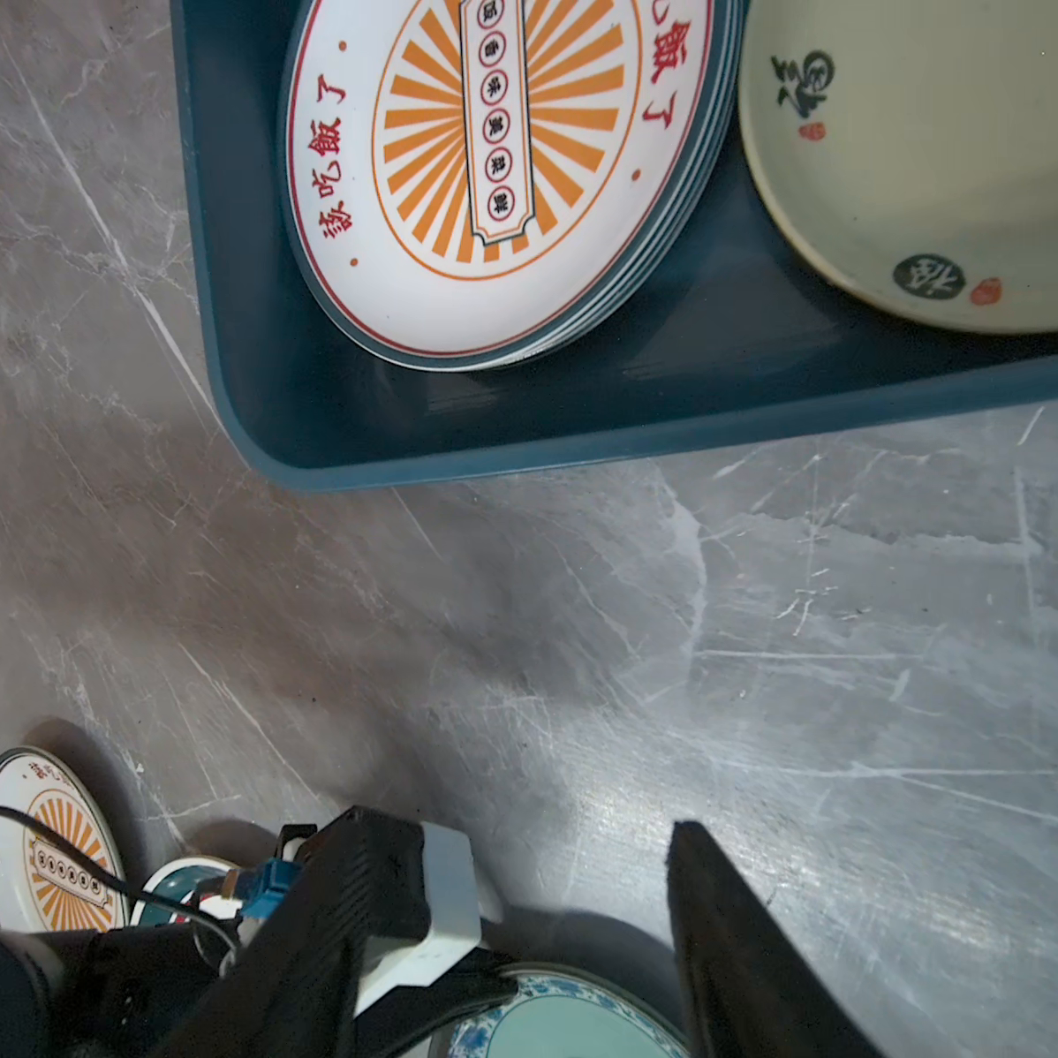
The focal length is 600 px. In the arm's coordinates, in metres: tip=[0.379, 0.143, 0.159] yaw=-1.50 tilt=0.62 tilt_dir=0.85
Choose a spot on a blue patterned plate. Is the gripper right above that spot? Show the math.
Blue patterned plate: pixel (569, 1017)
Where the gripper would land: (683, 638)
Offset right in the picture ≈ -0.046 m
Offset up in the picture ≈ -0.157 m
Picture right, in the arm's axes = (cos(yaw), sin(yaw)) = (cos(-1.50), sin(-1.50)) = (0.071, -0.997)
Picture up, in the arm's axes = (-sin(yaw), cos(yaw)) = (0.997, 0.071)
Move = offset right × picture right + offset up × picture up = -0.046 × (0.071, -0.997) + (-0.157) × (0.997, 0.071) = (-0.160, 0.035) m
Target = tip + move = (0.379, 0.143) + (-0.160, 0.035) = (0.219, 0.178) m
Length of the move = √((-0.160)² + 0.035²) = 0.164 m
Lined up (within 0.02 m)? 0.164 ≥ 0.02, so no
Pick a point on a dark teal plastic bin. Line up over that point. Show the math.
Dark teal plastic bin: pixel (740, 355)
Where the gripper would land: (683, 638)
Offset right in the picture ≈ 0.021 m
Offset up in the picture ≈ 0.096 m
Picture right, in the arm's axes = (cos(yaw), sin(yaw)) = (cos(-1.50), sin(-1.50)) = (0.071, -0.997)
Picture up, in the arm's axes = (-sin(yaw), cos(yaw)) = (0.997, 0.071)
Move = offset right × picture right + offset up × picture up = 0.021 × (0.071, -0.997) + 0.096 × (0.997, 0.071) = (0.097, -0.014) m
Target = tip + move = (0.379, 0.143) + (0.097, -0.014) = (0.476, 0.129) m
Length of the move = √(0.097² + (-0.014)²) = 0.098 m
Lined up before the move (within 0.02 m)? 0.098 ≥ 0.02, so no
